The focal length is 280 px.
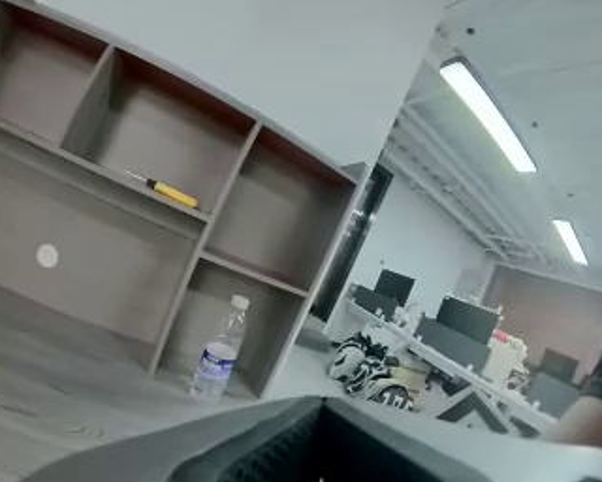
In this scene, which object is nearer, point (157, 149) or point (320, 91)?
point (157, 149)

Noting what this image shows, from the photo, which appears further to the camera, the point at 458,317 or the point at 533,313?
the point at 533,313

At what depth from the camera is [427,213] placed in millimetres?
4038

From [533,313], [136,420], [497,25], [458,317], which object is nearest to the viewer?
[136,420]

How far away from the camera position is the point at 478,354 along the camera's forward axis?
1956 mm

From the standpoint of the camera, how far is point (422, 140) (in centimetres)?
282.9

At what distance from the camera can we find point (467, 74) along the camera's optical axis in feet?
4.574

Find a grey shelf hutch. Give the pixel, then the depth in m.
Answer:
[106, 157], 0.533 m

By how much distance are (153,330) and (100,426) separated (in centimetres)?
30.1

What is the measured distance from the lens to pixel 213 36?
570 millimetres

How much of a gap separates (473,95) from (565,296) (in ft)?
12.503

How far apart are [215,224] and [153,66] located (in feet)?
1.124

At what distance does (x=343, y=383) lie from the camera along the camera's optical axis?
8.973 ft

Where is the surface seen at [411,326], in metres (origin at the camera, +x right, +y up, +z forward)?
(1.191, -0.922, 2.842)

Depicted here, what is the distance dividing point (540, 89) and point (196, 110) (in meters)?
2.340

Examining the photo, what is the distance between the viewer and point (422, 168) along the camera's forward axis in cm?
362.9

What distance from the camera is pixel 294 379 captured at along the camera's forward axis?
2.427m

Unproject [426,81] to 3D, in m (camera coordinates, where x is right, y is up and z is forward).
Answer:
(1.031, 1.367, 2.125)
